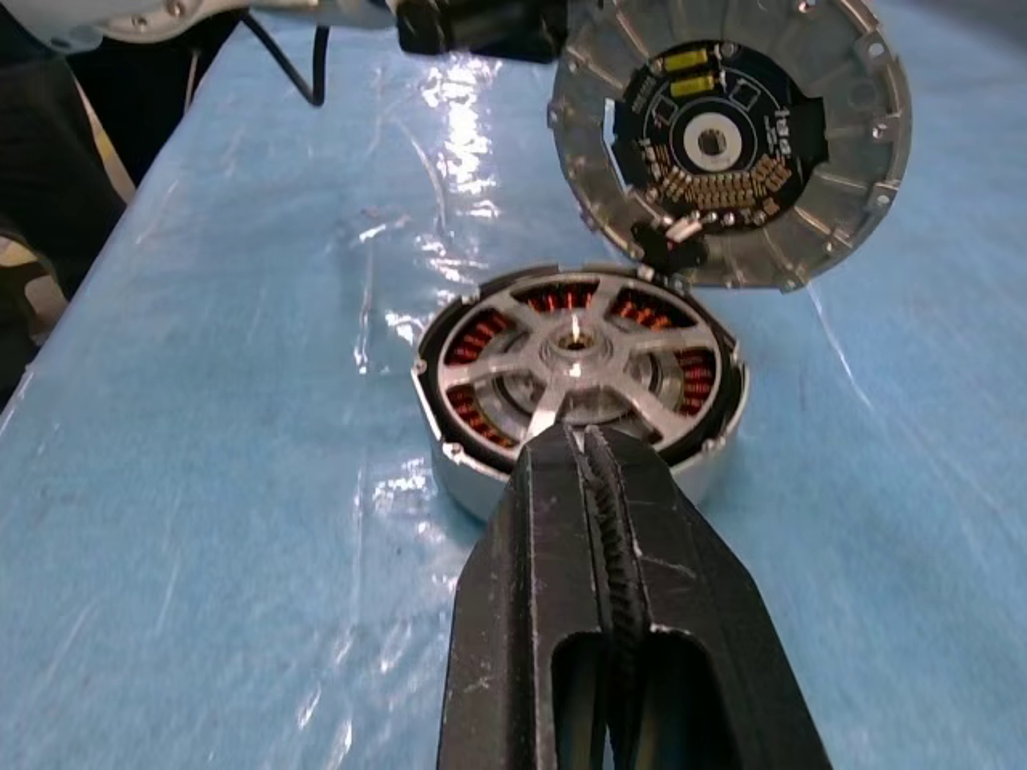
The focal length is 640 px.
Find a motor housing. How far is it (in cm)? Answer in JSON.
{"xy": [483, 467], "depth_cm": 15.8}
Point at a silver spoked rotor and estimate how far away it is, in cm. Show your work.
Pixel: (517, 305)
Endpoints: (438, 373), (720, 355)
Apparent span = sqrt((720 - 438)**2 + (373 - 355)**2) = 283 px
Physical span ~ 8.0 cm
Distance from the camera = focal length * physical span / apparent span = 640 * 8.0 / 283 = 18.1 cm
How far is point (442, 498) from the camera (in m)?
0.19
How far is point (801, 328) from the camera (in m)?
0.24
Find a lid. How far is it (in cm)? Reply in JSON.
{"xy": [730, 137], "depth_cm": 17.6}
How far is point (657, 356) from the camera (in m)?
0.18
